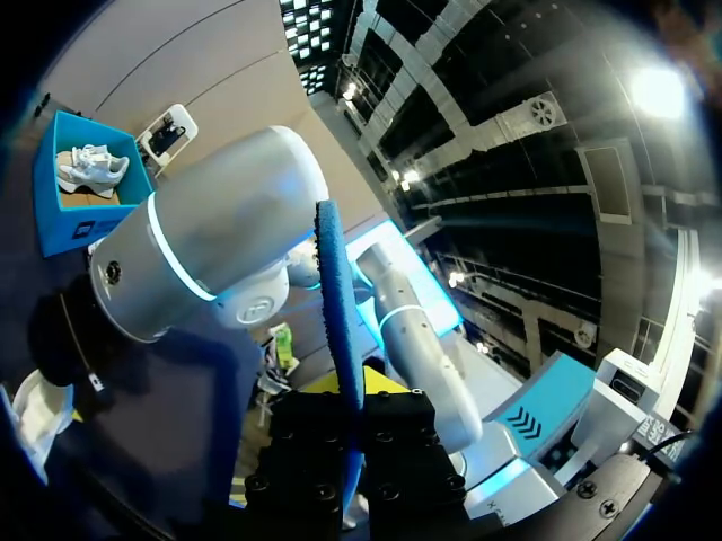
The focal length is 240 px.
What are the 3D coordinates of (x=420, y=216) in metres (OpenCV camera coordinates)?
(2.151, -2.079, 8.022)

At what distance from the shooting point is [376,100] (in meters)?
5.928

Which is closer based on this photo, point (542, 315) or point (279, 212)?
point (279, 212)

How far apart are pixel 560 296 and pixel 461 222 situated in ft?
11.608

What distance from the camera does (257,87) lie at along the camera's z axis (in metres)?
1.613

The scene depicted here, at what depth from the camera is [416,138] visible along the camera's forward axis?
5.721 m

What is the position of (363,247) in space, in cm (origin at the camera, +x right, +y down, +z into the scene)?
(4.1, -23.8, 196.7)

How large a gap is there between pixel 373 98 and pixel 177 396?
26.540 feet

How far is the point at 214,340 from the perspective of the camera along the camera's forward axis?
0.678 metres

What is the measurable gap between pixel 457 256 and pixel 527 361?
444.9 centimetres

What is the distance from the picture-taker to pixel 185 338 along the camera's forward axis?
0.539 m

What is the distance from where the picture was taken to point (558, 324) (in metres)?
4.438

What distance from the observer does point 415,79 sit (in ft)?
13.728

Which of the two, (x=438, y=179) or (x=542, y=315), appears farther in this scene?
(x=438, y=179)

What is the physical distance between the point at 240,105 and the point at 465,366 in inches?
163.25

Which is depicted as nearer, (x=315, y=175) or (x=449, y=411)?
(x=315, y=175)

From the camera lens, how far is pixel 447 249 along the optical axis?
7.757 metres
